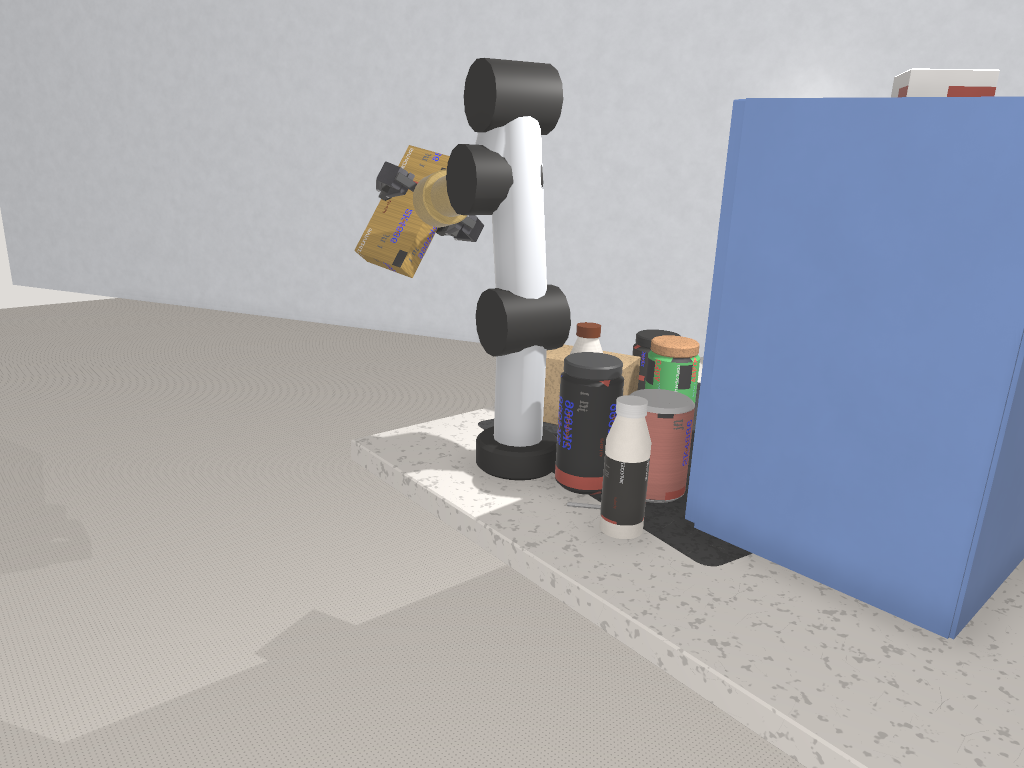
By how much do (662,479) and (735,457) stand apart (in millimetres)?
109

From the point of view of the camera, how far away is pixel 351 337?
12.968 feet

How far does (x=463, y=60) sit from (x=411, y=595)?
2.666 m

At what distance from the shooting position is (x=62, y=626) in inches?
63.95

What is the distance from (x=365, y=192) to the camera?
3.918 m

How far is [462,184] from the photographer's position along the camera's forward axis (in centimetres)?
83.7

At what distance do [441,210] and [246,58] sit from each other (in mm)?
3518

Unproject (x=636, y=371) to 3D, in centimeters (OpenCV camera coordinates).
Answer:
(17.1, -1.7, 106.4)

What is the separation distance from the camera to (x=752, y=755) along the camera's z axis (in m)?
1.352

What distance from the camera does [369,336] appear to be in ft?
13.073

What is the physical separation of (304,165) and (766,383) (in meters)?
3.699

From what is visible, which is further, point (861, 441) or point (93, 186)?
point (93, 186)

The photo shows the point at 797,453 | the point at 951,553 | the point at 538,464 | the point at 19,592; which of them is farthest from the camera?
the point at 19,592

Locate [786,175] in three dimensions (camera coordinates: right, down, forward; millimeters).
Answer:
(233, -177, 659)

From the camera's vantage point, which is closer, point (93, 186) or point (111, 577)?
point (111, 577)

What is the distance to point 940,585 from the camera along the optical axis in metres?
0.629

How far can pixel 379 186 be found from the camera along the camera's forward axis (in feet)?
3.376
